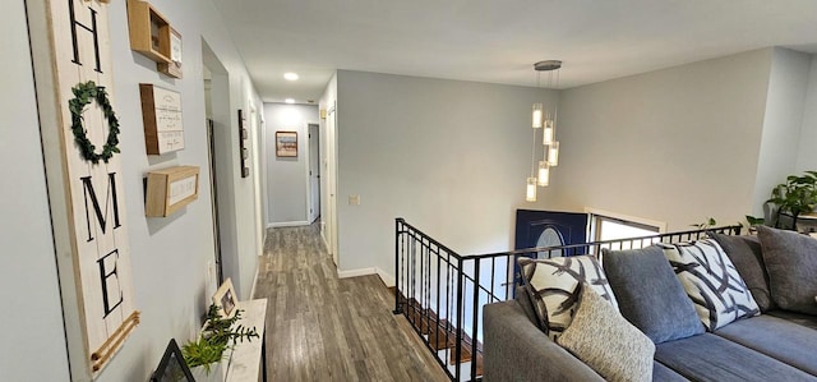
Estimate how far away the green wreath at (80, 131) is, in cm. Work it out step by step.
Edge pixels: (82, 82), (105, 163)
Real size ≈ 18.0 cm
Size in the image = √((105 - 82)² + (163 - 82)²) = 84 px
Focal length ≈ 340 px
Depth = focal length × real size / size in the image = 340 × 18.0 / 84 = 72.9 cm
